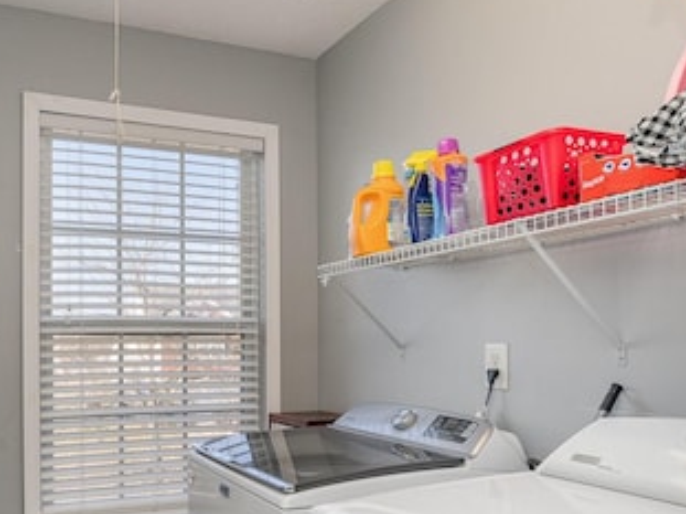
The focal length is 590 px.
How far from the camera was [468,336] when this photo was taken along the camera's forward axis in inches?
76.3

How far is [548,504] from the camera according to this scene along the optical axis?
116 cm

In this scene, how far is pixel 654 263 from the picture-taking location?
1.52 metres

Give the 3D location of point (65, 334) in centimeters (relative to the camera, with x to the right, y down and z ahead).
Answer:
(-109, 30, 212)

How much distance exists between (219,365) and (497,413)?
116cm

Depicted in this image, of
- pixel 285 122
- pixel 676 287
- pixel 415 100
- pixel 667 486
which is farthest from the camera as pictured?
pixel 285 122

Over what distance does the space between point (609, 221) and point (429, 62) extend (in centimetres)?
105

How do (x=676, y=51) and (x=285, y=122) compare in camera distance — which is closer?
(x=676, y=51)

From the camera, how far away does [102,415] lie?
215 cm

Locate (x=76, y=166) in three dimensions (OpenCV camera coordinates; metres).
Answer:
(-1.07, -0.36, 2.24)

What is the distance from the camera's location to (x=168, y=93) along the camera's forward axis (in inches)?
95.9

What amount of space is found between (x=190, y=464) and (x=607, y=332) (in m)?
1.14

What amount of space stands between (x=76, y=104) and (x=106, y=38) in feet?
1.01

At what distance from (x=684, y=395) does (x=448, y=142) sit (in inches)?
32.7

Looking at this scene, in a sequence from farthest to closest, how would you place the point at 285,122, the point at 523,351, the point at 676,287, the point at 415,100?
the point at 285,122, the point at 415,100, the point at 523,351, the point at 676,287

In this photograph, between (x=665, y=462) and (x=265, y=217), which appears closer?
(x=665, y=462)

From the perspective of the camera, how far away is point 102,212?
89.3 inches

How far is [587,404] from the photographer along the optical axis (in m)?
1.60

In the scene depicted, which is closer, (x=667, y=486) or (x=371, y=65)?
(x=667, y=486)

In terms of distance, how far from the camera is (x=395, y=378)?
219 cm

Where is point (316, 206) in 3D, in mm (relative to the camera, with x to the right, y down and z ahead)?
(-147, -218, 2761)

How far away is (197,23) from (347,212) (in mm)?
970

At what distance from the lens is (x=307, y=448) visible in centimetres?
160
